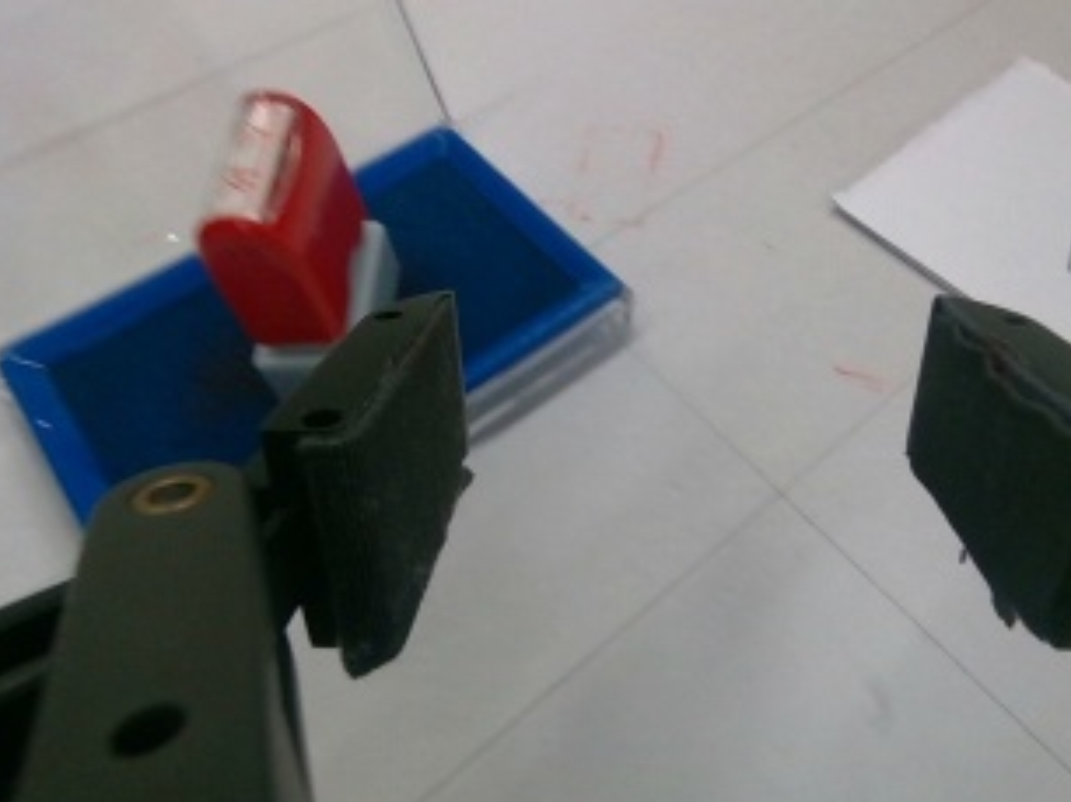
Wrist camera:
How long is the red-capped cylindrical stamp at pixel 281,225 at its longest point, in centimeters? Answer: I'd put the red-capped cylindrical stamp at pixel 281,225 at 5.0cm.
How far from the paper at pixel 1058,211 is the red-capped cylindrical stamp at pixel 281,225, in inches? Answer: Approximately 8.5in.
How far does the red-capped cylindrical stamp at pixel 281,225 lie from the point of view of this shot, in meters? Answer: Approximately 0.147m.
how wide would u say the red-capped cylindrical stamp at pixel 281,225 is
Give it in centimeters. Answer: Roughly 3.3cm.
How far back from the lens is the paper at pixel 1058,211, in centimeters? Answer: Looks like 23.0cm.
